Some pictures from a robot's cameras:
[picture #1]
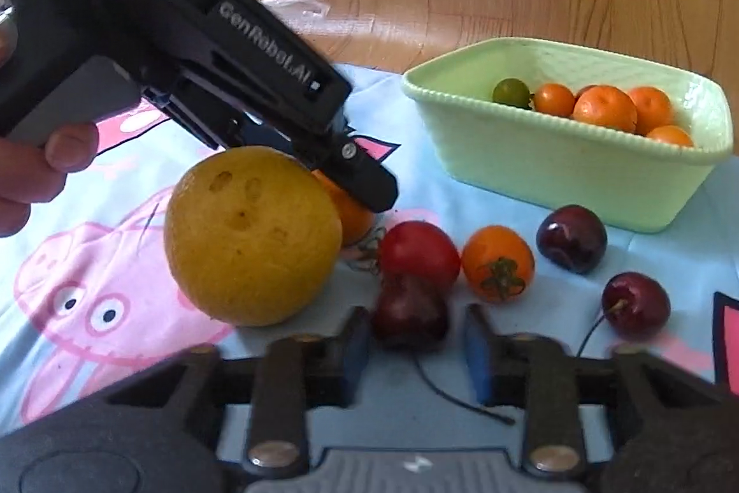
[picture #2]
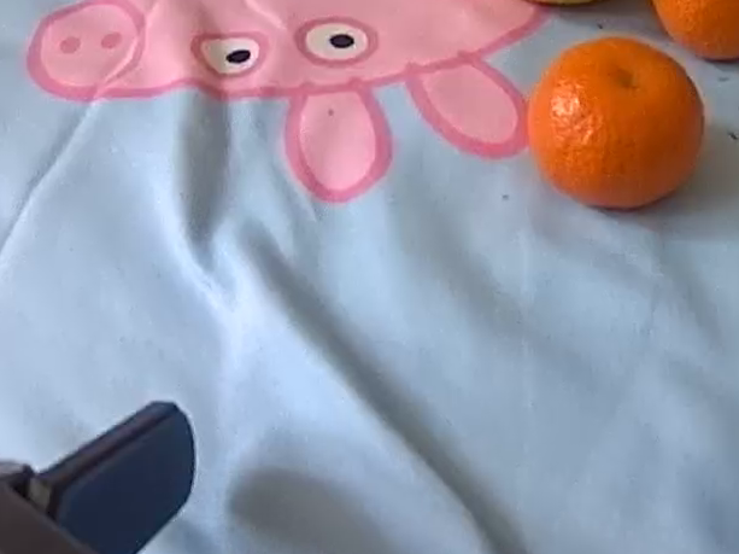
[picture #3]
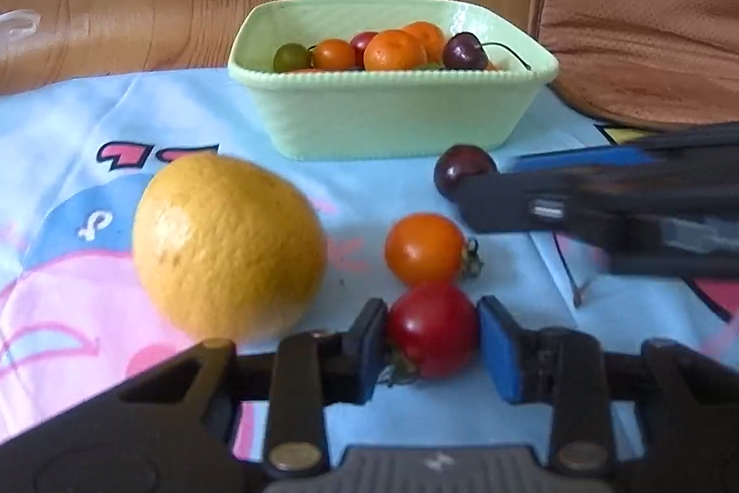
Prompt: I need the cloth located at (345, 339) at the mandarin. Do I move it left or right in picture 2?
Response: right

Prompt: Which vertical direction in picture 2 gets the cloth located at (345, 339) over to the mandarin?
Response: up

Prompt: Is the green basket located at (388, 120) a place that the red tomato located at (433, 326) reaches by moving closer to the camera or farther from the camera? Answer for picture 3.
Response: farther

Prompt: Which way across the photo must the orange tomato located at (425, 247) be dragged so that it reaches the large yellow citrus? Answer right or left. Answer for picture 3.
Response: left

